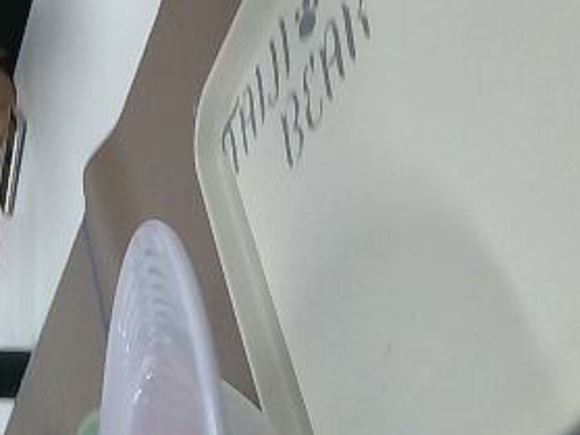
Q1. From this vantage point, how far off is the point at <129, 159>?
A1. 626 millimetres

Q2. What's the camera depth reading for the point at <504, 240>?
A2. 315 millimetres

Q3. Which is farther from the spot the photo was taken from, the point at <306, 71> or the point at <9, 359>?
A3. the point at <9, 359>

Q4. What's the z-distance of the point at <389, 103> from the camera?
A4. 376 millimetres

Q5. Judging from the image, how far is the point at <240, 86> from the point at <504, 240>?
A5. 212 millimetres

